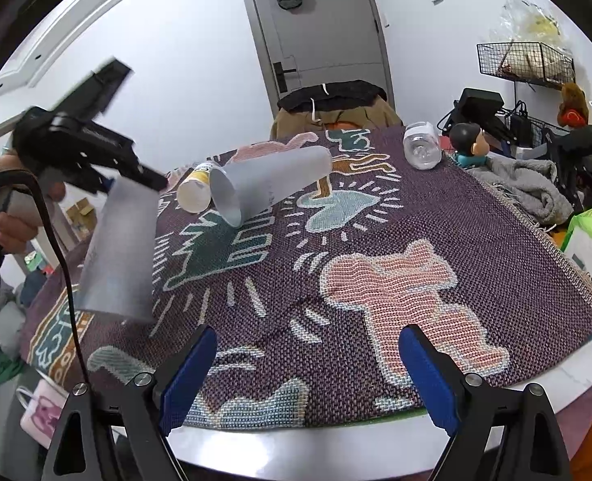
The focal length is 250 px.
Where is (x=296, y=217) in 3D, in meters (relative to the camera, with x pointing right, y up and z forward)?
(0.000, 0.029, 0.318)

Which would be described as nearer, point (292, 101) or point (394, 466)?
point (394, 466)

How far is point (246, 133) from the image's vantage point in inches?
68.32

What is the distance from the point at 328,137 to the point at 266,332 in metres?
0.506

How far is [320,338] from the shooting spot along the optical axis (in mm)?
167

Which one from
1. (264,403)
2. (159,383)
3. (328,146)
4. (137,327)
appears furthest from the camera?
(328,146)

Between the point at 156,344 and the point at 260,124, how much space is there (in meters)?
1.787

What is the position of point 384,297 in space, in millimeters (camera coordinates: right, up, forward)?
(68, -44, 182)

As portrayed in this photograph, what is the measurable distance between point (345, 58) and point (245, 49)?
69.8 cm

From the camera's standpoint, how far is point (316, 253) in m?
0.233

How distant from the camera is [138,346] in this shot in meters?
0.191

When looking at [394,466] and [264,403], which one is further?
[264,403]

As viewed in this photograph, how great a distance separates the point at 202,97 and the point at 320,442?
1994 millimetres

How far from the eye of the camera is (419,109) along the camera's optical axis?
3.993 feet

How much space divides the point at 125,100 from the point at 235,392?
7.527 ft

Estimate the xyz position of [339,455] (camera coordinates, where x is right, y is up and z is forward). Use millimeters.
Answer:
(23, -119, 99)

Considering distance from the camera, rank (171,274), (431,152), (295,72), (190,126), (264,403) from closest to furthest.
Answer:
(264,403), (171,274), (431,152), (295,72), (190,126)

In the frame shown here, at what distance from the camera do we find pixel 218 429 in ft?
0.409

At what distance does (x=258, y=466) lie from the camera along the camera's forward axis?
0.101 m

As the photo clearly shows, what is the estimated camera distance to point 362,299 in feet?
0.616

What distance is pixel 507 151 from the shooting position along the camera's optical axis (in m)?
0.361

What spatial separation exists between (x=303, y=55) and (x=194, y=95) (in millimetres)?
837

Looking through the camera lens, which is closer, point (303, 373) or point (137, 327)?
point (303, 373)
